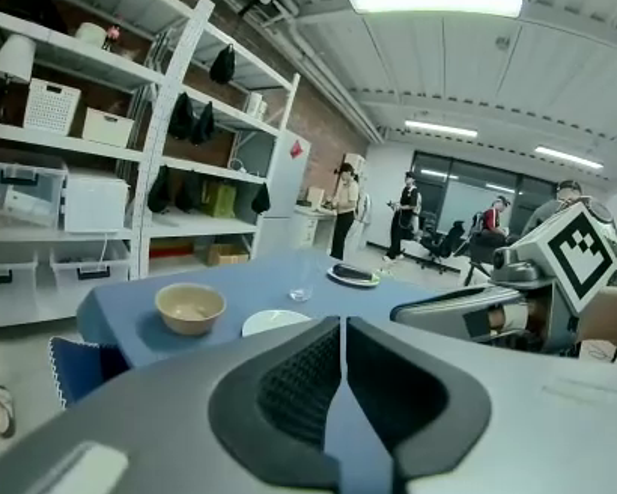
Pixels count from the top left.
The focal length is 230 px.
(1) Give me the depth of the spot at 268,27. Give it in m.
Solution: 1.55 metres.
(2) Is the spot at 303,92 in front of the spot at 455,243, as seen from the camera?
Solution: Yes.
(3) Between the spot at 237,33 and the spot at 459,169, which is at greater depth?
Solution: The spot at 459,169.
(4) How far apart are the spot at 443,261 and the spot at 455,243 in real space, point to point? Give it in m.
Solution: 0.47 metres.
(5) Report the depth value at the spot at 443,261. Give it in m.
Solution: 4.34 metres.
